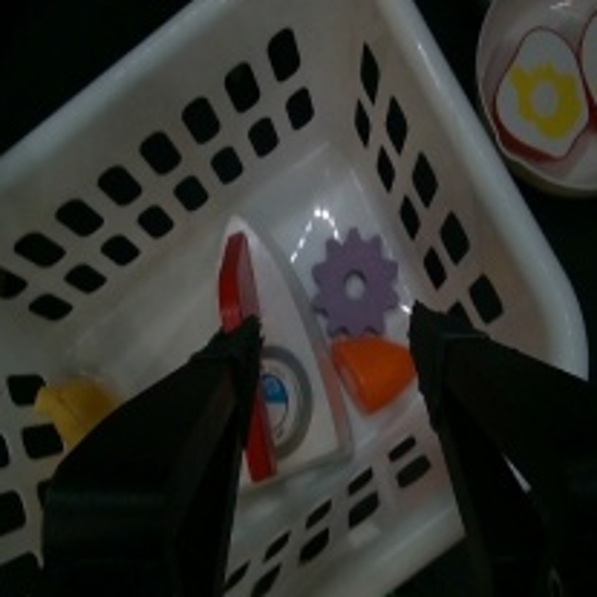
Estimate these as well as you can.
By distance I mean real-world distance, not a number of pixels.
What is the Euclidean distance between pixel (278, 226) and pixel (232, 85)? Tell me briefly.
The distance of pixel (278, 226) from pixel (232, 85) is about 9.7 cm.
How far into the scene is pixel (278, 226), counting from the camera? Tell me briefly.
Pixel (278, 226) is at a depth of 31.7 cm.
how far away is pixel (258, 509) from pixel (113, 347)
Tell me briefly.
As the crow flies, pixel (113, 347) to pixel (258, 509) is 13.3 cm.
